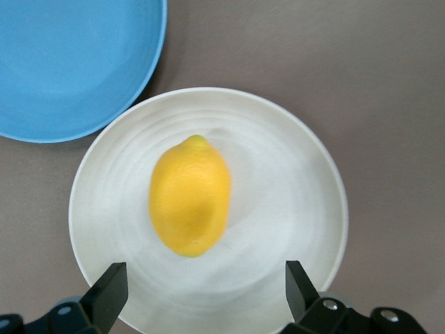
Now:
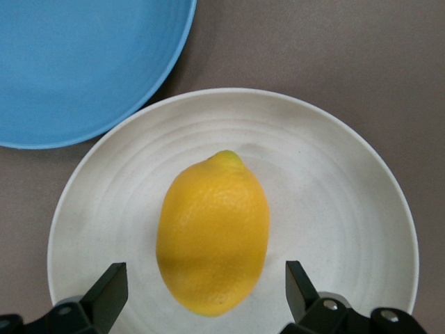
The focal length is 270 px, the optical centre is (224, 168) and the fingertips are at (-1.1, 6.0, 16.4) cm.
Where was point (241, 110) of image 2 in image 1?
[208, 103]
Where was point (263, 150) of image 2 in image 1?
[228, 133]
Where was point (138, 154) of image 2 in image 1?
[131, 142]
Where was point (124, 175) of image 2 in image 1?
[121, 158]
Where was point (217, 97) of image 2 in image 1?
[189, 94]
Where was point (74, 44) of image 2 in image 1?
[74, 56]
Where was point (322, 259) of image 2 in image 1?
[280, 216]
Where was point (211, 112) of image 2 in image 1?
[184, 106]
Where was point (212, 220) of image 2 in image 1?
[186, 185]
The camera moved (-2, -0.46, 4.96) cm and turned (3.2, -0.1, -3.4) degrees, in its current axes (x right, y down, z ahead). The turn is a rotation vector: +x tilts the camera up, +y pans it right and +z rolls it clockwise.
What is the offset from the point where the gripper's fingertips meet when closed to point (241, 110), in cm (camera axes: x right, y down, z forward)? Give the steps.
Match in image 1: (208, 103)
Lens distortion: small
With the camera's turn undone = (208, 103) rotated by (-3.2, 0.1, 3.4) degrees = (212, 118)
Disparity in x = 212 - 241 = -29 px
Pixels from centre = 212 - 224 = -12 px
Depth = (focal length · move right - pixels from centre · move ahead) / disparity = (270 · (-2) - (-12) · 4.96) / (-29) = (-540 - (-59.52)) / (-29) = -480.48 / (-29) = 16.6 cm
Right of the camera = (x - centre x) · depth / focal length = (241 - 224) · 16.6 / 270 = 1.0 cm
Down from the camera = (y - centre y) · depth / focal length = (110 - 168) · 16.6 / 270 = -3.6 cm
Offset = (right, down, depth) - fingertips = (1.0, -3.6, 16.6) - (-1.1, 6.0, 16.4) = (2.1, -9.6, 0.2) cm
If I closed now, would that point be between the fingertips? no
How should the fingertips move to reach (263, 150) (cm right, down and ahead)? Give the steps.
Match in image 1: (228, 133)
Lens distortion: small
With the camera's turn undone = (228, 133) rotated by (-3.2, 0.1, 3.4) degrees = (230, 149)
Disparity in x = 230 - 263 = -33 px
Pixels from centre = 230 - 224 = 6 px
Depth = (focal length · move right - pixels from centre · move ahead) / disparity = (270 · (-2) - 6 · 4.96) / (-33) = (-540 - 29.76) / (-33) = -569.76 / (-33) = 17.3 cm
Right of the camera = (x - centre x) · depth / focal length = (263 - 224) · 17.3 / 270 = 2.5 cm
Down from the camera = (y - centre y) · depth / focal length = (150 - 168) · 17.3 / 270 = -1.2 cm
Offset = (right, down, depth) - fingertips = (2.5, -1.2, 17.3) - (-1.1, 6.0, 16.4) = (3.6, -7.2, 0.9) cm
If I closed now, would that point be between the fingertips? no
